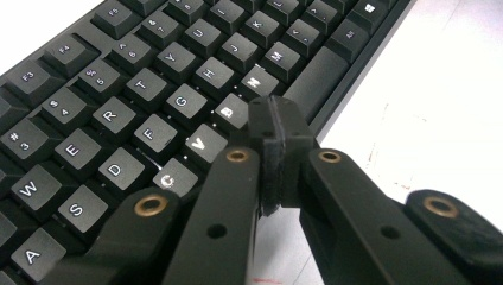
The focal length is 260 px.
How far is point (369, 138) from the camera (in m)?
0.134
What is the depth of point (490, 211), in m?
0.124
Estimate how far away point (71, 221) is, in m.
0.092
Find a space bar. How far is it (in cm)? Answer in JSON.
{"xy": [314, 74], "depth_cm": 12.4}
